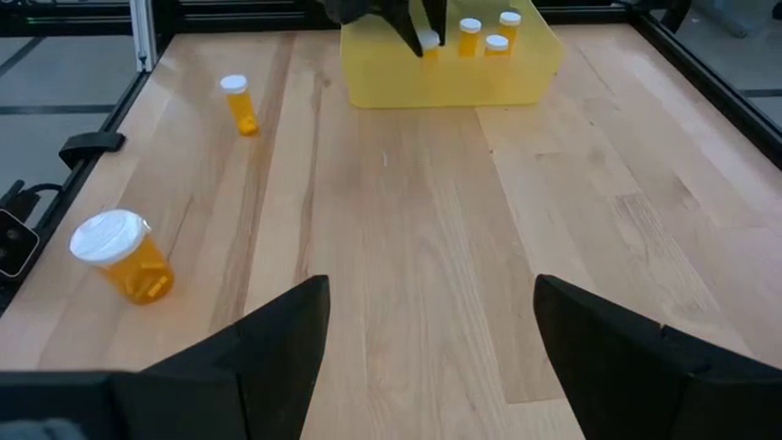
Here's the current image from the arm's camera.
Q1. In this frame rotated by 180 degrees, is the round white cap at column 106, row 237 to the right or left of the small amber medicine bottle at column 235, row 81?
A1. right

Q2. If a sensor reports each object's distance from the lens in meters, which reading would be higher, the round white cap at column 106, row 237 or the small amber medicine bottle at column 235, row 81?
A2. the small amber medicine bottle

Q3. When rendering a z-buffer whose values increase with distance from the camera, which has the larger value, the round white cap at column 106, row 237 or the small amber medicine bottle at column 235, row 81?
A3. the small amber medicine bottle

Q4. Moving from the round white cap at column 106, row 237 to the small amber medicine bottle at column 235, row 81, does the horizontal pixel coordinate increase?
A4. yes

